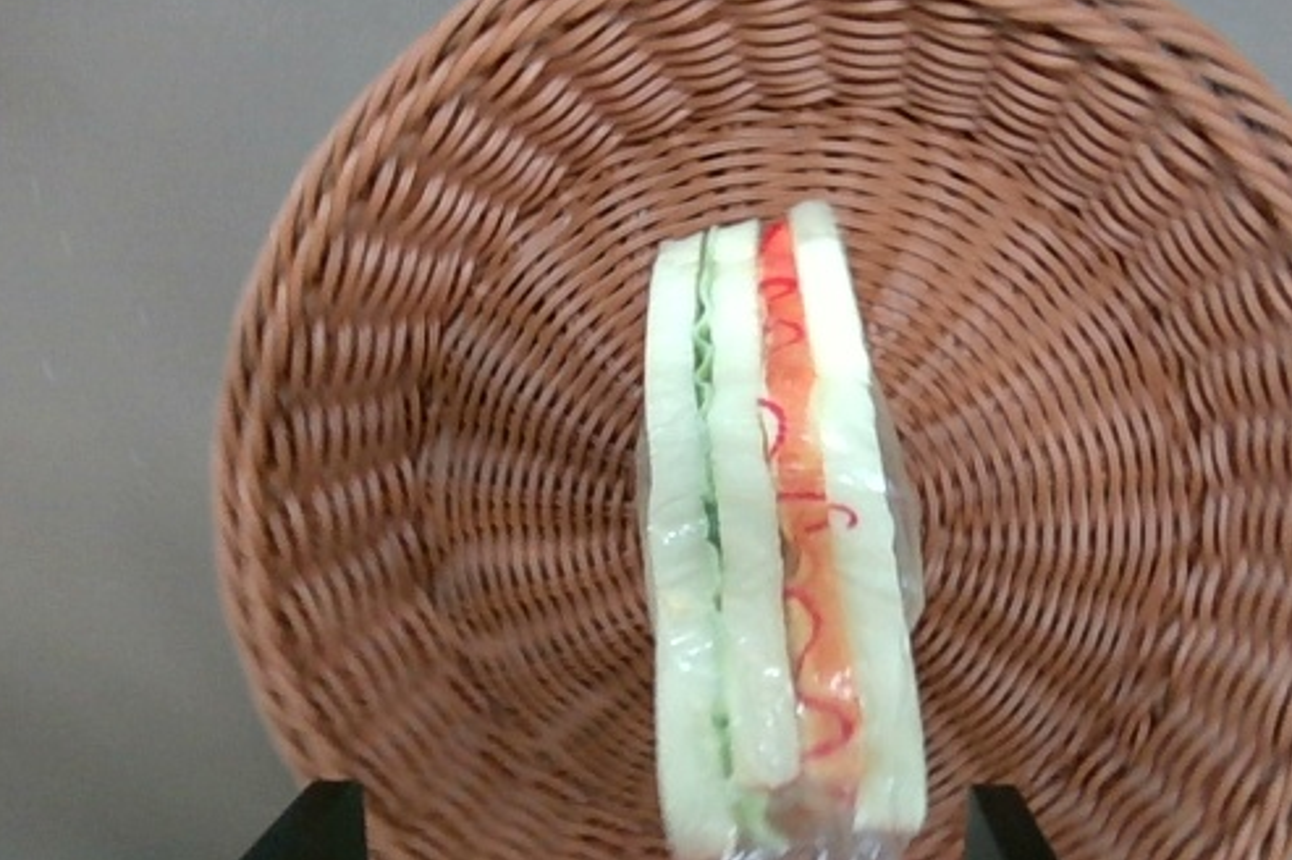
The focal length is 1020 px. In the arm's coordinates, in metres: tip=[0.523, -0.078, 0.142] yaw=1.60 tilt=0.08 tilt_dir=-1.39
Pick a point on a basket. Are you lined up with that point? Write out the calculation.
Basket: at (1136, 357)
Spot straight below the gripper: (690, 741)
Error right in the picture ≈ 0.108 m
Error up in the picture ≈ 0.063 m
Picture right, in the arm's axes = (cos(yaw), sin(yaw)) = (cos(1.60), sin(1.60)) = (-0.029, 1.000)
Picture up, in the arm's axes = (-sin(yaw), cos(yaw)) = (-1.000, -0.029)
Move = error right × picture right + error up × picture up = 0.108 × (-0.029, 1.000) + 0.063 × (-1.000, -0.029) = (-0.066, 0.106) m
Target = tip + move = (0.523, -0.078) + (-0.066, 0.106) = (0.457, 0.028) m
Distance to move = √((-0.066)² + 0.106²) = 0.125 m
Lined up (within 0.02 m)? 0.125 ≥ 0.02, so no
